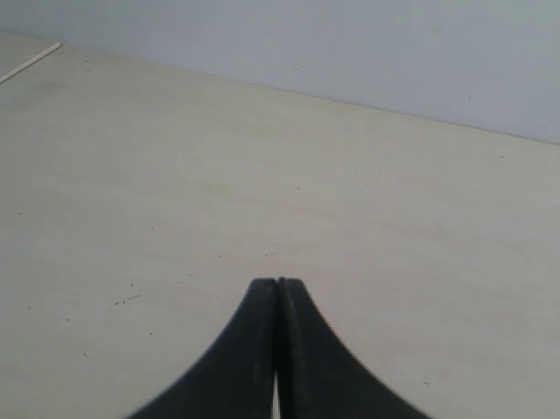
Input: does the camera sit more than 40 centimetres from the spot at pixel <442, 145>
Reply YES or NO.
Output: YES
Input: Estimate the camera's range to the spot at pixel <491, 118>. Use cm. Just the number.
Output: 63.6
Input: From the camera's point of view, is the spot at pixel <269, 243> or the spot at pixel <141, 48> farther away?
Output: spot at pixel <141, 48>
